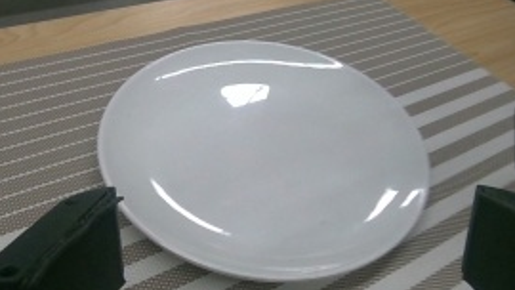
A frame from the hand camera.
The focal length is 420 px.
[request] For the round white plate at (x=264, y=159), is its width over 8 cm?
[reply] Yes
[request] Depth estimate for the round white plate at (x=264, y=159), please.
[reply] Roughly 26.1 cm.
